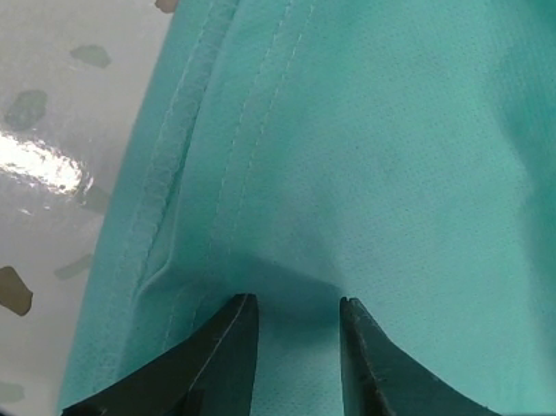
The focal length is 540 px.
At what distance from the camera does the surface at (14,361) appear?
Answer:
0.144 m
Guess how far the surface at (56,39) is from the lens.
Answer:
0.127 m
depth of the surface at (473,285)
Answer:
0.157 m
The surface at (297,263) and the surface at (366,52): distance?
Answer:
0.058 m
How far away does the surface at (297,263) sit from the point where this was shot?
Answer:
0.145 m
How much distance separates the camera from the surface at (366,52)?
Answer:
0.137 m
